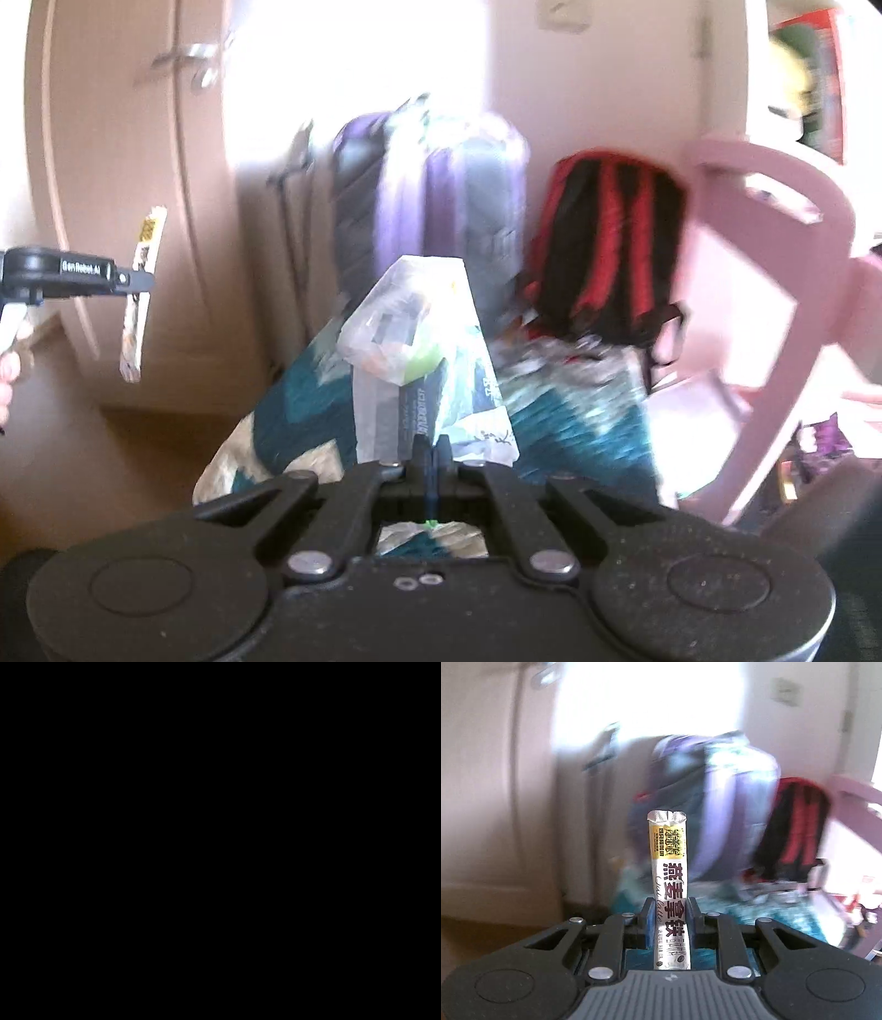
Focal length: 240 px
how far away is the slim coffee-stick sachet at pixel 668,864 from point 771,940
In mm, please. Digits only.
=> 88
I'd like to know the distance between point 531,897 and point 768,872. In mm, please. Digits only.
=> 863
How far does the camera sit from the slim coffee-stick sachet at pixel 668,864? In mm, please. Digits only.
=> 151
